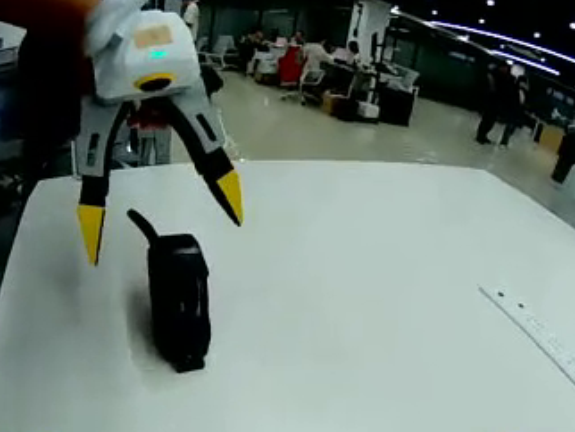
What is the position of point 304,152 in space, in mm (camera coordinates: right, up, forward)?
(153, 571, 3364)

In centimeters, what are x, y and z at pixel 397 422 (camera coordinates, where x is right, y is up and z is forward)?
(9.1, -16.4, 26.3)

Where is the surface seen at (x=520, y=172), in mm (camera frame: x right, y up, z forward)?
(3189, 703, 4481)

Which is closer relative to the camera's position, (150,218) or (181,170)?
(150,218)

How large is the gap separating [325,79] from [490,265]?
16.368 ft

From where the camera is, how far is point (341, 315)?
0.374 m

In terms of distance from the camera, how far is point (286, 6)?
6.118 m

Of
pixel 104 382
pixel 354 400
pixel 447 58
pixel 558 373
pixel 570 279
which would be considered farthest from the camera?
pixel 447 58

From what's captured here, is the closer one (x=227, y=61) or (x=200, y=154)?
(x=200, y=154)

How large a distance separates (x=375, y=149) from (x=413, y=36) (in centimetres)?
330.4

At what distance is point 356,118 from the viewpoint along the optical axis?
15.761ft

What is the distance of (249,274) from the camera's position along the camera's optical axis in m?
0.412

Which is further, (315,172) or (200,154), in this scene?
(315,172)

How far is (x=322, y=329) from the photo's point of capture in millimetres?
351

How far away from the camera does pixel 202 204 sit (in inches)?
21.36

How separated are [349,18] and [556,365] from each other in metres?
6.904

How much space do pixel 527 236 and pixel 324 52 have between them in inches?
194.65

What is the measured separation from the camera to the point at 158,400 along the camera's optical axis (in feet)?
0.816

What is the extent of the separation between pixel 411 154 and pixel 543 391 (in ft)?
12.777

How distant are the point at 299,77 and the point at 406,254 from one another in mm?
5252

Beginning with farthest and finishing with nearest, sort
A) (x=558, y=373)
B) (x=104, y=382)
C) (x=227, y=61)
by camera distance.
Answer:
(x=227, y=61) > (x=558, y=373) > (x=104, y=382)

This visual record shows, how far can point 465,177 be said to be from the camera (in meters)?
0.932

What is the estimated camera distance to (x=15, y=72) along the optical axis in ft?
3.073
